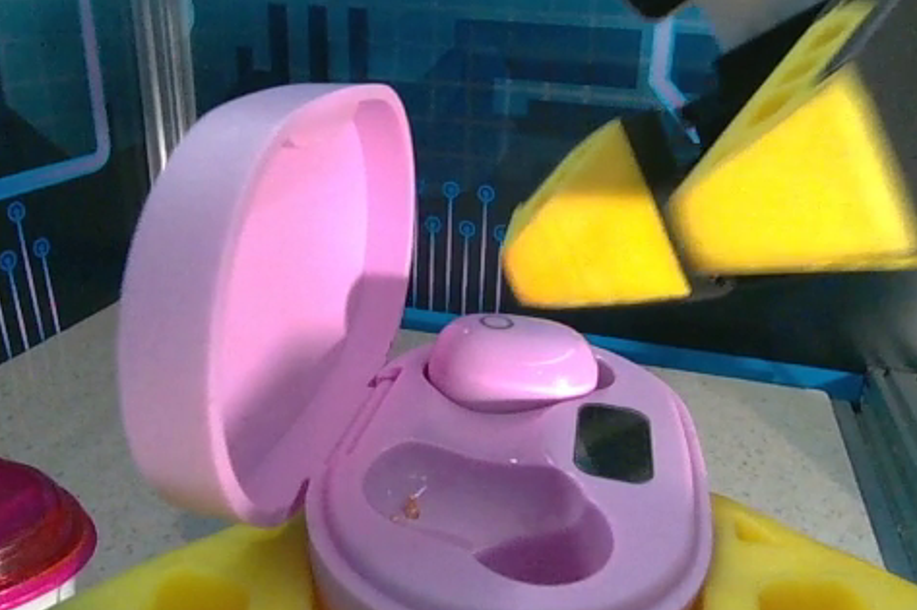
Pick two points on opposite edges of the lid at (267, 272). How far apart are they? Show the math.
Actual size ≈ 3.9 cm
Edge pixels: (220, 513), (305, 86)
Size in the image = √((305 − 220)² + (513 − 86)²) = 435 px
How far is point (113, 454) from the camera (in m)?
0.538
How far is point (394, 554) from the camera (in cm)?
6.4
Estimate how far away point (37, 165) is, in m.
0.664
